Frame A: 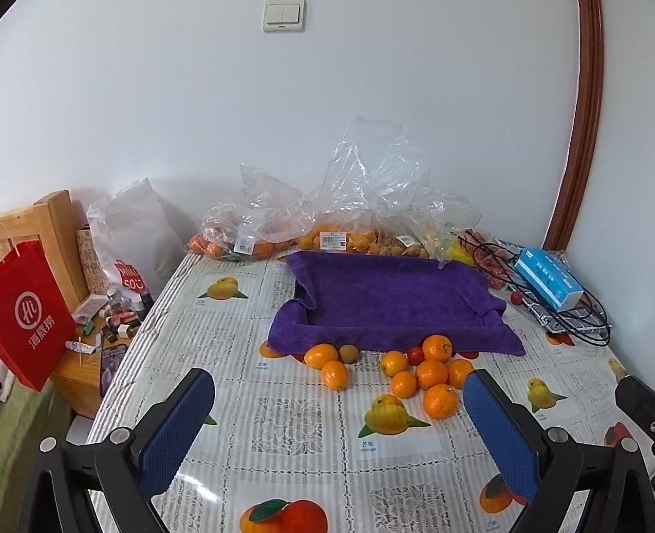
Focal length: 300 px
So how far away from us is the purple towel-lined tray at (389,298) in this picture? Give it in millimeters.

About 509 millimetres

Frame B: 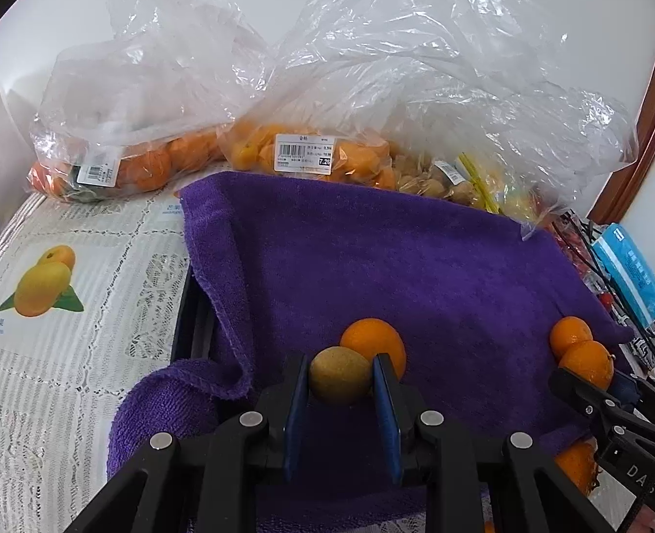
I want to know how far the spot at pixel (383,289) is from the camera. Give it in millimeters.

About 198 millimetres

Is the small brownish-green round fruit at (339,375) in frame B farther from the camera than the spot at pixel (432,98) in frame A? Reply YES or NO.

NO

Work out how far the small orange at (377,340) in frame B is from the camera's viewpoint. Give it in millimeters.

About 129 millimetres

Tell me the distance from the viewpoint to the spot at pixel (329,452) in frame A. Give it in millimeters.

About 270 millimetres

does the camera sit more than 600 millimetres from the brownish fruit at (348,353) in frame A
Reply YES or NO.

NO

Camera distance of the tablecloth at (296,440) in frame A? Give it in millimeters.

About 280 millimetres

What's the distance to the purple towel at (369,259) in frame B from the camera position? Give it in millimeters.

About 216 millimetres

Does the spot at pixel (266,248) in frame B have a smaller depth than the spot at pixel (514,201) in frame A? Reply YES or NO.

YES

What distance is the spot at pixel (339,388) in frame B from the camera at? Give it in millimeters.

About 103 millimetres

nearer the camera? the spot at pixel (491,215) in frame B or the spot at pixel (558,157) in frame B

The spot at pixel (558,157) in frame B

